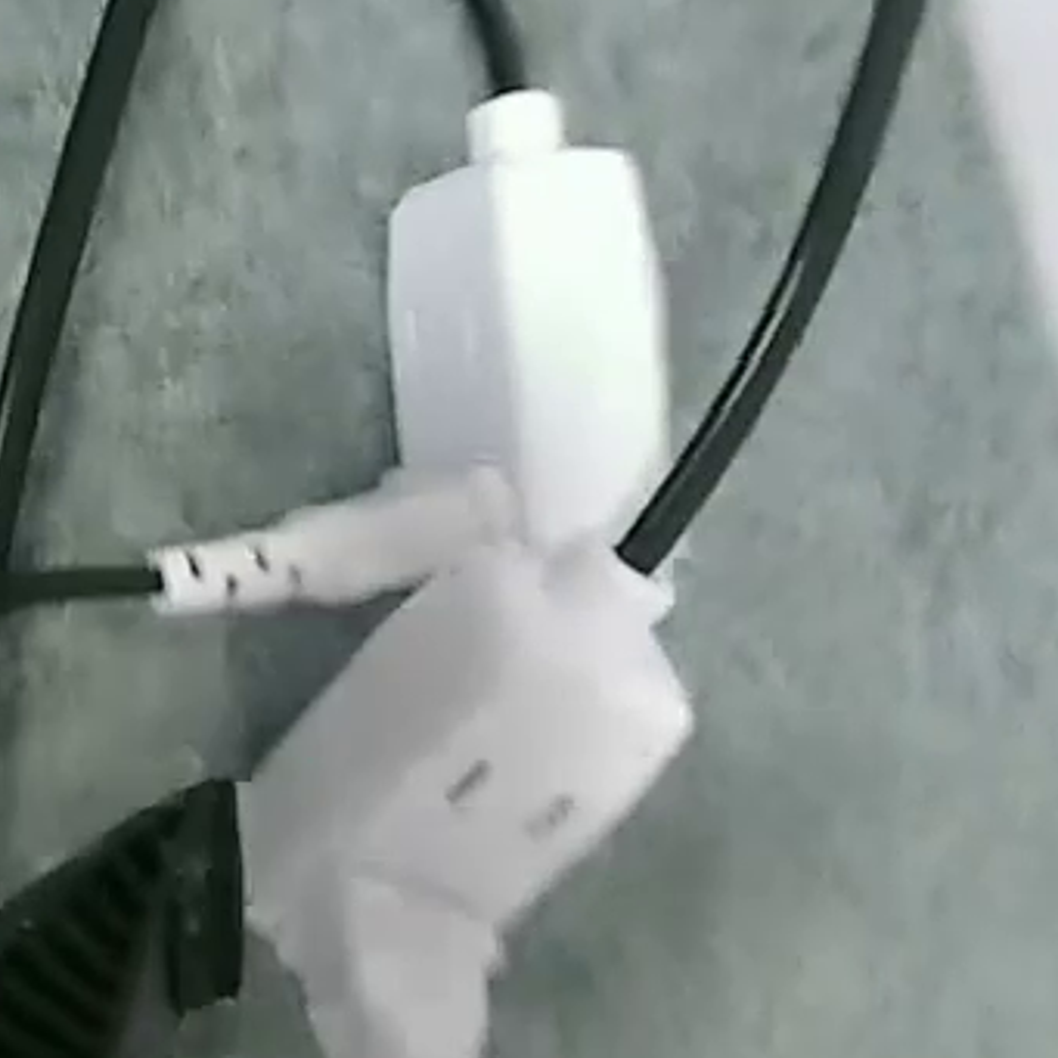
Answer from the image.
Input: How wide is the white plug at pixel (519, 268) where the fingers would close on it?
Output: 3.2 cm
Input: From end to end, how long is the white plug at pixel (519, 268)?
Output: 5.1 cm
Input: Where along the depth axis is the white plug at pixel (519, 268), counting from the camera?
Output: 15.1 cm
